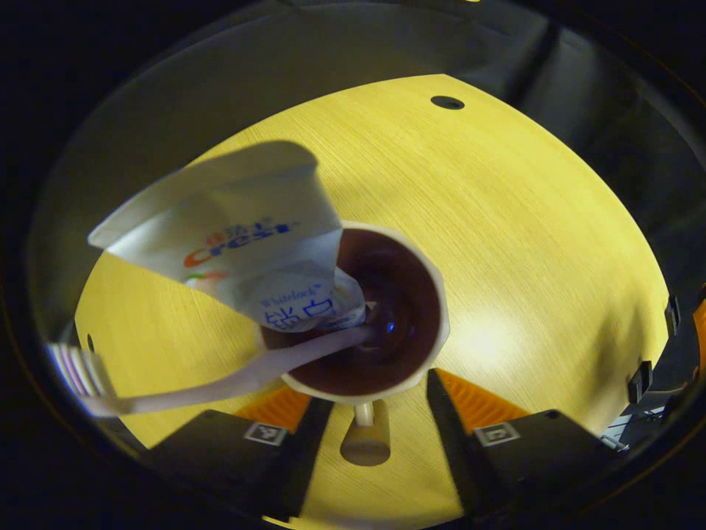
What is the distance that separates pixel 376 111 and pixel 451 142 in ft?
0.400

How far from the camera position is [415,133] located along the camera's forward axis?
0.812ft

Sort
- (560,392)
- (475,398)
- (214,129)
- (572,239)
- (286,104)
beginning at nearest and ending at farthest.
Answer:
(475,398), (560,392), (572,239), (214,129), (286,104)

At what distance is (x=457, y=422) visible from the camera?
7.1 centimetres

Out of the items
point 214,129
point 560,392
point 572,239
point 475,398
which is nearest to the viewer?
point 475,398

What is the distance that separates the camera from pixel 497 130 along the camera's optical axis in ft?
0.812

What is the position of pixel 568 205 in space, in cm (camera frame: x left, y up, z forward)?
(-27.5, 9.3, 19.9)

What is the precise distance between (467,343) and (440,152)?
237mm

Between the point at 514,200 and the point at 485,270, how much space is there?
4.33 inches

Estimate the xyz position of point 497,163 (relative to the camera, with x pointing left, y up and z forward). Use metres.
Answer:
(-0.175, 0.148, 0.228)

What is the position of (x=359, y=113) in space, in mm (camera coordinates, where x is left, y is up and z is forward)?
(-1, 242, 269)

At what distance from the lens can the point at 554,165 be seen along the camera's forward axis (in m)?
0.220

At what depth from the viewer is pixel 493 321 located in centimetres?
17.1

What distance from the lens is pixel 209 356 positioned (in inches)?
7.37

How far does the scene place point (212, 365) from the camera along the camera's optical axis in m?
0.184

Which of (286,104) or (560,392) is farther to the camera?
(286,104)

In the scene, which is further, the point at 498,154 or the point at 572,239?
the point at 498,154

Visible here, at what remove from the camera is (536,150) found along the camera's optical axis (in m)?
0.231

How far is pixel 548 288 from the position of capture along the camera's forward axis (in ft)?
0.571

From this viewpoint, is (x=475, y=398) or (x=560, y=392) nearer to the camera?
(x=475, y=398)

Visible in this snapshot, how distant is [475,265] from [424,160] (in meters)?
0.143

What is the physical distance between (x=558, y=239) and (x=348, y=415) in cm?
29.9

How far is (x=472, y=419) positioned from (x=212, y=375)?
22.7cm
